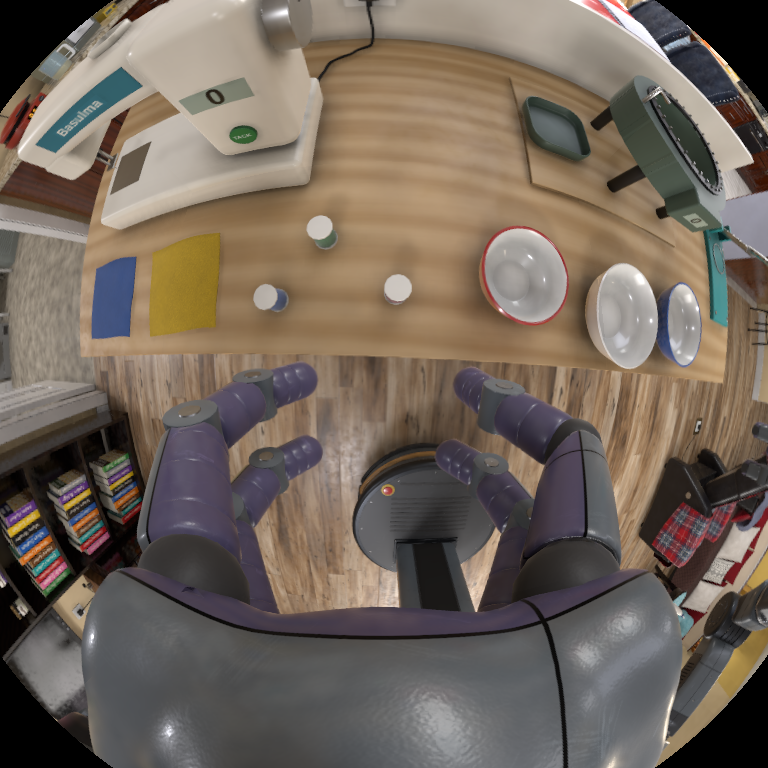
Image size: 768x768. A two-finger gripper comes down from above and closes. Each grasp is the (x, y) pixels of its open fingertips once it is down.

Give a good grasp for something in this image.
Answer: [[306, 246], [342, 225]]

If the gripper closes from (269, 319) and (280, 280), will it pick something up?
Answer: Yes

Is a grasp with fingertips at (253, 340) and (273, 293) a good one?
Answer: No

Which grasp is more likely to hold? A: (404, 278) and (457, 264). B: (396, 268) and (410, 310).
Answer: B

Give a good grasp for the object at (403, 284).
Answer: [[376, 283], [416, 299]]

